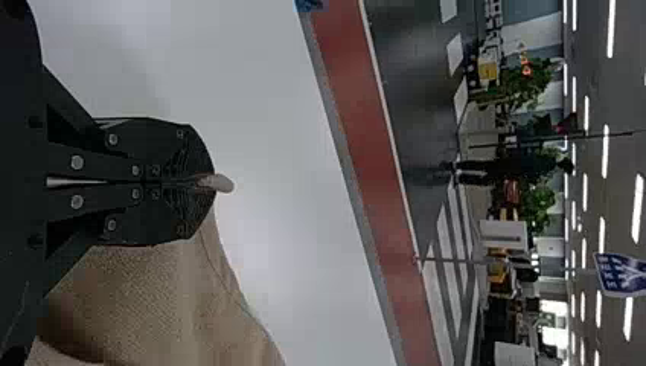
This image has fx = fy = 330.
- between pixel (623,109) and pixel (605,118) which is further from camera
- It would be pixel (605,118).
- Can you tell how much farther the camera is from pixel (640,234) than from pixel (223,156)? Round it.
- Close to 4.9 meters.
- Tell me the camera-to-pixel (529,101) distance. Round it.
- Depth: 7.8 meters.
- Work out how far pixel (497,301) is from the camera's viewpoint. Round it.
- Depth: 7.9 meters.
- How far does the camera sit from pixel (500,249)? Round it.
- It's 7.4 meters away.
